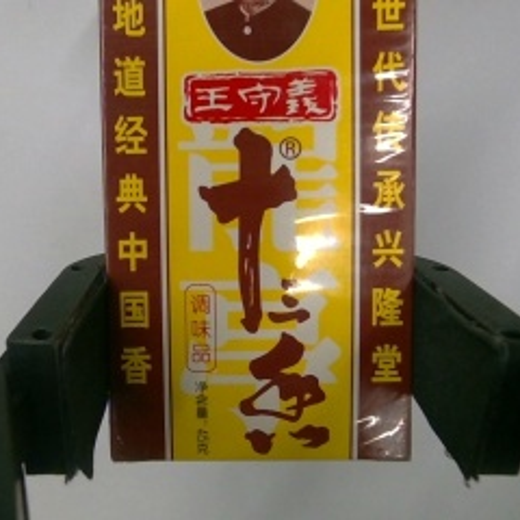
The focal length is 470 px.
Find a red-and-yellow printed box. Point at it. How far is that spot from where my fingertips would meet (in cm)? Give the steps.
Where the fingertips would meet: at (246, 291), depth ≈ 11.4 cm
Red-and-yellow printed box: at (258, 87), depth ≈ 7.8 cm
Ahead = object depth - fingertip depth = 7.8 - 11.4 = -3.6 cm
Right of the fingertips ≈ -0.1 cm
Down from the fingertips ≈ -3.6 cm
Distance = sqrt(ahead^2 + right^2 + down^2) = sqrt((-3.6)^2 + (-0.1)^2 + (-3.6)^2) = 5.1 cm
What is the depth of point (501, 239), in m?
0.180
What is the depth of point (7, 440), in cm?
5.1
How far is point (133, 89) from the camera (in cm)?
7.9
